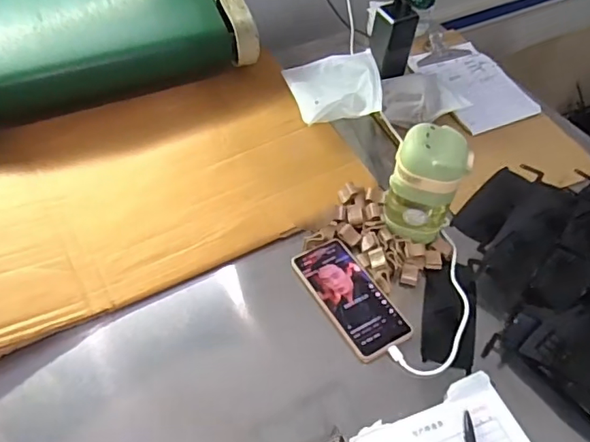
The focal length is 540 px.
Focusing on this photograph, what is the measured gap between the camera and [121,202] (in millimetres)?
727

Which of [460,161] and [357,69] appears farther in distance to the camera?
[357,69]

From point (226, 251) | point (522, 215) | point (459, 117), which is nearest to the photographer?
point (226, 251)

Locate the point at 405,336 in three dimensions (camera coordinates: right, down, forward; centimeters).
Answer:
(12.9, 13.5, 62.9)

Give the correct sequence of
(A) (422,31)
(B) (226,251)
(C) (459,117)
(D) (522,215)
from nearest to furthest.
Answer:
(B) (226,251)
(D) (522,215)
(C) (459,117)
(A) (422,31)

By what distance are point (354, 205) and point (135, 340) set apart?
1.092ft

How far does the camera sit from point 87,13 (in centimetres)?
79.6

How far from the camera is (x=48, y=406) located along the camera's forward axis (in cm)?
57.6

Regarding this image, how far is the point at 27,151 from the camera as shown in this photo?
74.4 centimetres

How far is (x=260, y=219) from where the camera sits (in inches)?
28.98

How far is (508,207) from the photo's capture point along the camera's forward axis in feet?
2.636

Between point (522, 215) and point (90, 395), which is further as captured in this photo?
point (522, 215)

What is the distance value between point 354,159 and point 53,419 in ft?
1.660

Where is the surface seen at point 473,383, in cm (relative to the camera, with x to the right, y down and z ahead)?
(19.7, 18.0, 60.0)

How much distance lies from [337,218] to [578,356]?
342 millimetres

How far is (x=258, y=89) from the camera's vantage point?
2.815 ft

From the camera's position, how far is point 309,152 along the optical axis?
0.793 m

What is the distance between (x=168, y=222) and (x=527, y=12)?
161.9 cm

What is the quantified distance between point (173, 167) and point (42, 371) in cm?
32.3

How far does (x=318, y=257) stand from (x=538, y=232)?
0.321 metres

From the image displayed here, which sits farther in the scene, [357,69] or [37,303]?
[357,69]

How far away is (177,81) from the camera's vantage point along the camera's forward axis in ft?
2.752

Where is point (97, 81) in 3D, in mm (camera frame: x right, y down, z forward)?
(-289, -204, 778)
